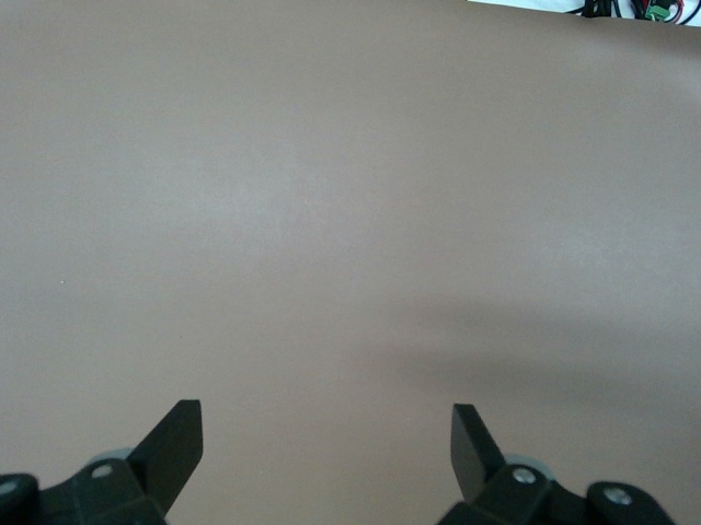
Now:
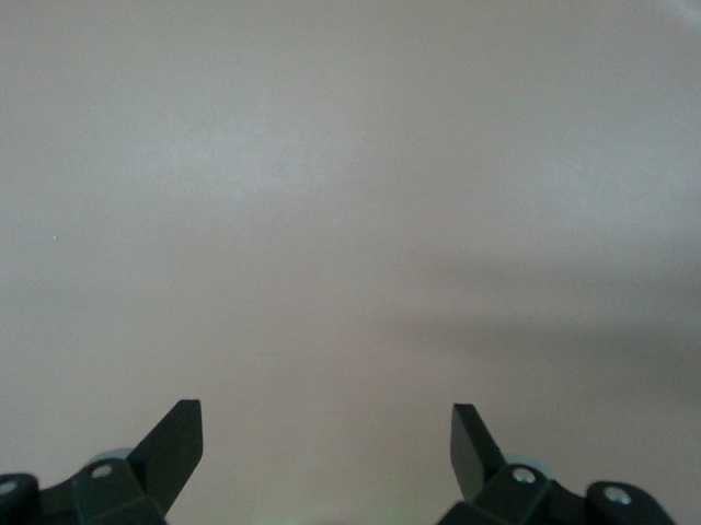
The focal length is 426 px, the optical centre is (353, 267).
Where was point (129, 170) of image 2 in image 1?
[147, 219]
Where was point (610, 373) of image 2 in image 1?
[636, 466]
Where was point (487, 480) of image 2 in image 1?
on the gripper
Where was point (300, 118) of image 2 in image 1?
[325, 180]
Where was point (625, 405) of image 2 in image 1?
hidden
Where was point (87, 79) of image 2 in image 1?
[116, 128]
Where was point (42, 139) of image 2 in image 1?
[63, 183]
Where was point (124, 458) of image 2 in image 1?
on the gripper
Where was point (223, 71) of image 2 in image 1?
[252, 129]
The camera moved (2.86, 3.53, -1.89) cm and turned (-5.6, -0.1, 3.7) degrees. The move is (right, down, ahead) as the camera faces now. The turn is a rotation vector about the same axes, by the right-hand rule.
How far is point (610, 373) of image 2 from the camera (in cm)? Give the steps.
Match in image 1: (636, 466)
Lens distortion: small
Without the rotation = (636, 466) rotated by (5.6, 0.1, -3.7) degrees = (637, 400)
Disparity in x = 637 - 610 = 27 px
Pixels from centre = 637 - 353 = 284 px
Depth = (focal length * move right - pixels from centre * move ahead) / disparity = (426 * 2.86 - 284 * (-1.89)) / 27 = (1218.36 - (-536.76)) / 27 = 1755.12 / 27 = 65.0 cm
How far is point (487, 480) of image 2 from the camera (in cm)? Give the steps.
Match in image 1: it moves with the camera, so can't triangulate
Depth by eye: about 11.2 cm
